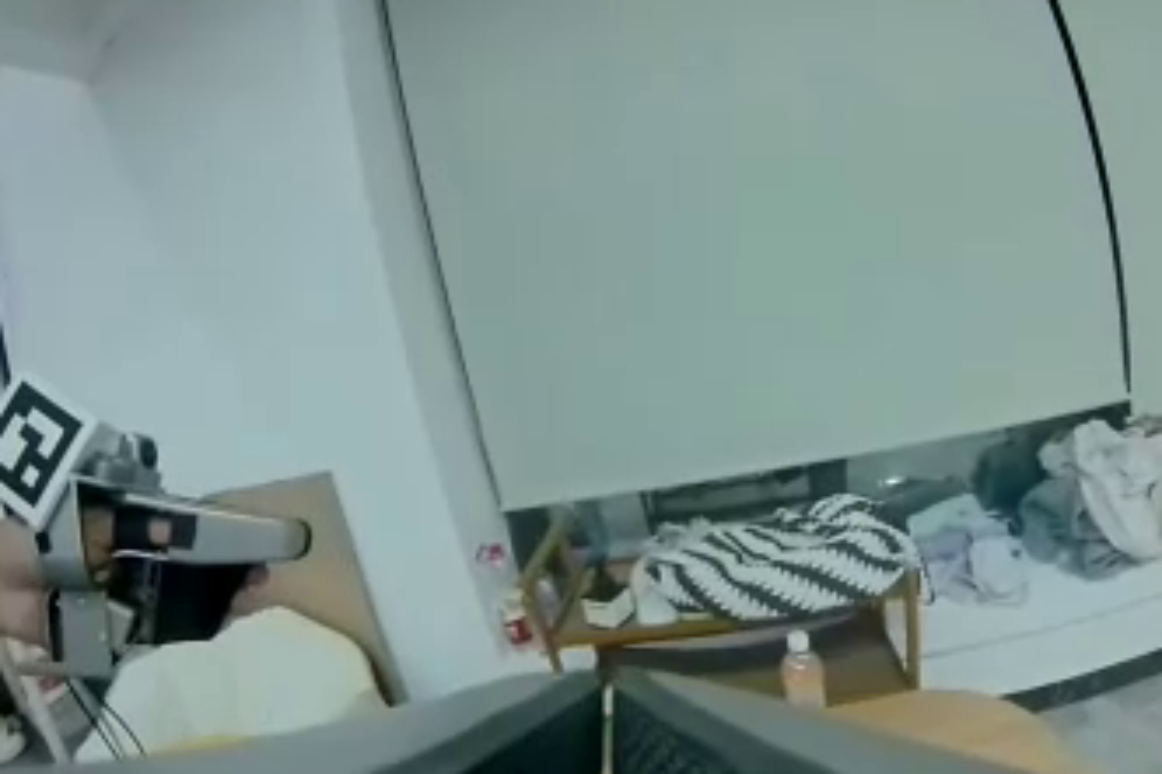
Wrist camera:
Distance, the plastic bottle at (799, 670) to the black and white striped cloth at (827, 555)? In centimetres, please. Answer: 19.2cm
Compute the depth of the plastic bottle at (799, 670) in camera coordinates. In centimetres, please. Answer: 75.4cm
